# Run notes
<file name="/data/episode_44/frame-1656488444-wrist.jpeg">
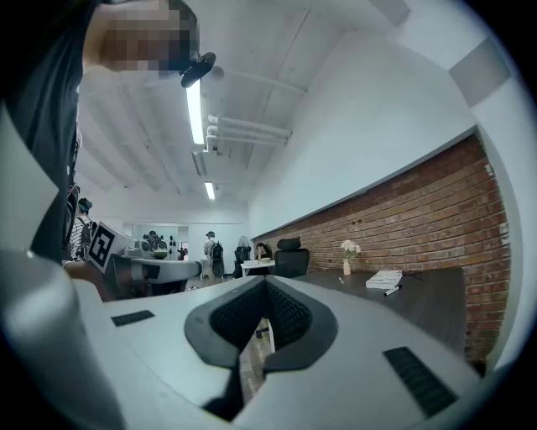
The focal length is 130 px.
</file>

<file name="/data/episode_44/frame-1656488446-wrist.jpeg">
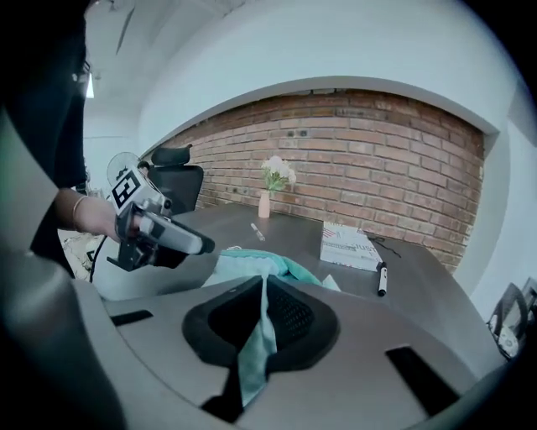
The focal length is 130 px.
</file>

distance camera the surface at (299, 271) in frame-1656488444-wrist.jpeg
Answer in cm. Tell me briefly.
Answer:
Close to 141 cm.
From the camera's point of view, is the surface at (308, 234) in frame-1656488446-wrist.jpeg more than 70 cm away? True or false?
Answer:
False
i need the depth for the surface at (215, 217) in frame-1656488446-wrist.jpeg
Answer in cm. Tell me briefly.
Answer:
59 cm from the camera.
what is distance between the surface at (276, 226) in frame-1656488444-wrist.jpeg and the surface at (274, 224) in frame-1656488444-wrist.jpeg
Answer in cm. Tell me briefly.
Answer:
Close to 20 cm.
